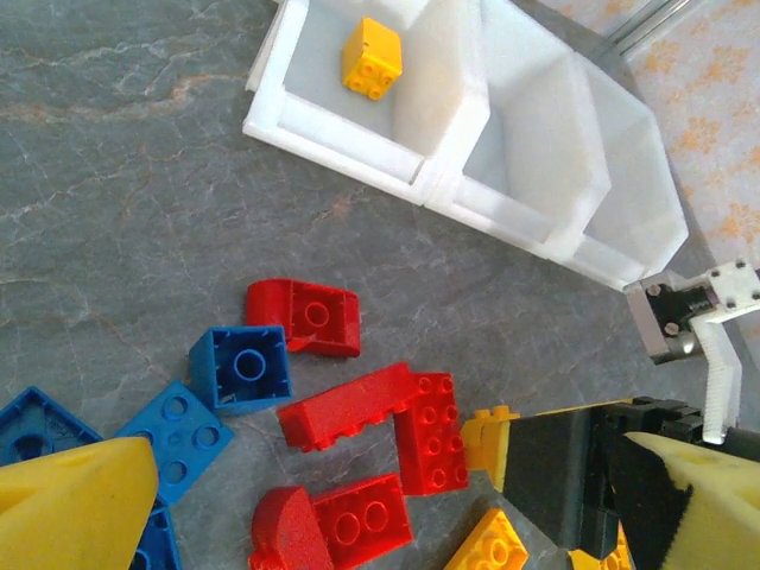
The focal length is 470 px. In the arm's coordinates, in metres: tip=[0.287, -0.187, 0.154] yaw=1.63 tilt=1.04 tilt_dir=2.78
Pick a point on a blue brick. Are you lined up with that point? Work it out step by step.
Blue brick: pixel (38, 428)
Where the gripper would land if lowered straight down: (196, 486)
Error right in the image ≈ -0.062 m
Error up in the image ≈ 0.017 m
Image right, in the arm's axes = (cos(yaw), sin(yaw)) = (cos(1.63), sin(1.63)) = (-0.059, 0.998)
Image up, in the arm's axes = (-sin(yaw), cos(yaw)) = (-0.998, -0.059)
Move = error right × image right + error up × image up = -0.062 × (-0.059, 0.998) + 0.017 × (-0.998, -0.059) = (-0.013, -0.063) m
New position = tip + move = (0.287, -0.187) + (-0.013, -0.063) = (0.274, -0.250) m
Distance to move = √((-0.013)² + (-0.063)²) = 0.064 m
Lined up (within 0.02 m)? 0.064 ≥ 0.02, so no
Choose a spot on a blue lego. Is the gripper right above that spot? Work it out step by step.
Blue lego: pixel (188, 436)
Where the gripper would land if lowered straight down: (196, 486)
Error right in the image ≈ -0.015 m
Error up in the image ≈ 0.015 m
Image right, in the arm's axes = (cos(yaw), sin(yaw)) = (cos(1.63), sin(1.63)) = (-0.059, 0.998)
Image up, in the arm's axes = (-sin(yaw), cos(yaw)) = (-0.998, -0.059)
Move = error right × image right + error up × image up = -0.015 × (-0.059, 0.998) + 0.015 × (-0.998, -0.059) = (-0.014, -0.016) m
New position = tip + move = (0.287, -0.187) + (-0.014, -0.016) = (0.273, -0.203) m
Distance to move = √((-0.014)² + (-0.016)²) = 0.021 m
Lined up (within 0.02 m)? 0.021 ≥ 0.02, so no
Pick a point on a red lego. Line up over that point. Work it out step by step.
Red lego: pixel (317, 315)
Where the gripper would land if lowered straight down: (196, 486)
Error right in the image ≈ 0.043 m
Error up in the image ≈ 0.082 m
Image right, in the arm's axes = (cos(yaw), sin(yaw)) = (cos(1.63), sin(1.63)) = (-0.059, 0.998)
Image up, in the arm's axes = (-sin(yaw), cos(yaw)) = (-0.998, -0.059)
Move = error right × image right + error up × image up = 0.043 × (-0.059, 0.998) + 0.082 × (-0.998, -0.059) = (-0.084, 0.038) m
New position = tip + move = (0.287, -0.187) + (-0.084, 0.038) = (0.203, -0.149) m
Distance to move = √((-0.084)² + 0.038²) = 0.092 m
Lined up to begin with (within 0.02 m)? 0.092 ≥ 0.02, so no
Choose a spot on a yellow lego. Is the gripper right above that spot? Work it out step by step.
Yellow lego: pixel (373, 48)
Where the gripper would land if lowered straight down: (196, 486)
Error right in the image ≈ 0.064 m
Error up in the image ≈ 0.278 m
Image right, in the arm's axes = (cos(yaw), sin(yaw)) = (cos(1.63), sin(1.63)) = (-0.059, 0.998)
Image up, in the arm's axes = (-sin(yaw), cos(yaw)) = (-0.998, -0.059)
Move = error right × image right + error up × image up = 0.064 × (-0.059, 0.998) + 0.278 × (-0.998, -0.059) = (-0.281, 0.047) m
New position = tip + move = (0.287, -0.187) + (-0.281, 0.047) = (0.006, -0.140) m
Distance to move = √((-0.281)² + 0.047²) = 0.285 m
Lined up (within 0.02 m)? 0.285 ≥ 0.02, so no
